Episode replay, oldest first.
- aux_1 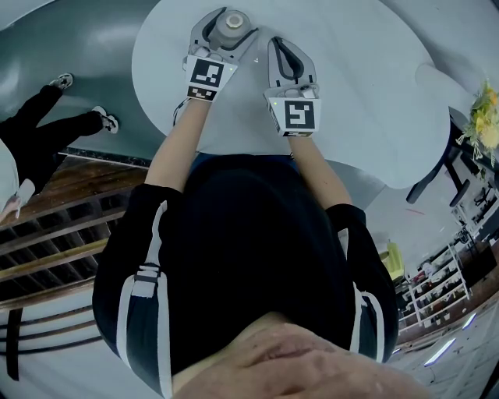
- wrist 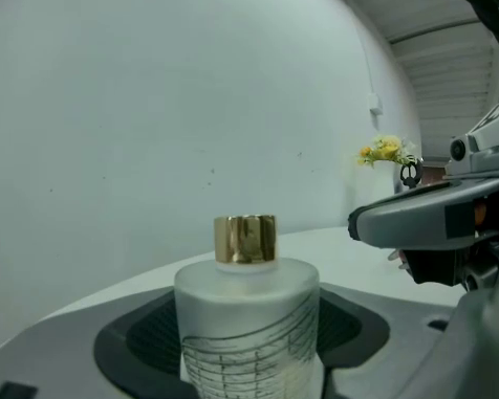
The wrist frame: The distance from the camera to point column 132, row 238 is 24.6 cm.
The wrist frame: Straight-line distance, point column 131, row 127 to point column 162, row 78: 11.6 cm.
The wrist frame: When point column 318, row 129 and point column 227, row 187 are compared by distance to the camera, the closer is point column 227, row 187.
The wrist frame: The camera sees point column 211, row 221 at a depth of 31.5 cm.
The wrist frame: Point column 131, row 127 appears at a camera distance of 23.5 cm.
